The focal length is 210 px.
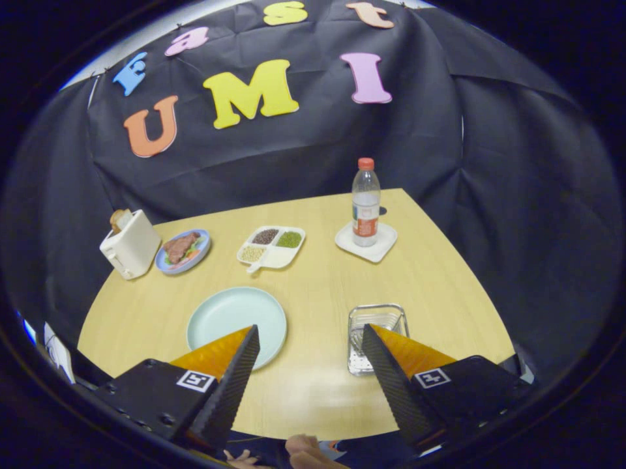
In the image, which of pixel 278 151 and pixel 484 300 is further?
pixel 278 151

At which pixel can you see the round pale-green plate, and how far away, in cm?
(231, 312), 36.9 cm

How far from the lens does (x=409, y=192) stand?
87.6cm

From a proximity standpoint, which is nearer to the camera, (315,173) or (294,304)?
(294,304)

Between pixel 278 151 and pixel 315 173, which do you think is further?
pixel 315 173

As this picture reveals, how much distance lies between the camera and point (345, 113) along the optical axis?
69.6 centimetres

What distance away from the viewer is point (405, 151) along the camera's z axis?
2.526ft

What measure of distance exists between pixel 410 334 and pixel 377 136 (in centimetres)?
81.7

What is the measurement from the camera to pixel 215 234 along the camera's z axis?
651 mm

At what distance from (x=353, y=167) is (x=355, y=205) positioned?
48.2 centimetres

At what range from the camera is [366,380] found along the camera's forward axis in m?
0.231

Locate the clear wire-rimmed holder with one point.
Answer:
(377,319)

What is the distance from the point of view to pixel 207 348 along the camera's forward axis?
0.094 metres

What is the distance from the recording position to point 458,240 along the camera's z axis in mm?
908

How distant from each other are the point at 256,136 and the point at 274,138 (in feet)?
0.239

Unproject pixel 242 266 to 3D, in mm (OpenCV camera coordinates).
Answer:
(-175, 92, 501)

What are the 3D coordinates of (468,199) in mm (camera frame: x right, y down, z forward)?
(722, -192, 767)

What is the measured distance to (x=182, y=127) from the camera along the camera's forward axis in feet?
2.097

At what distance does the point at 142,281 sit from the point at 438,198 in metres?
1.250
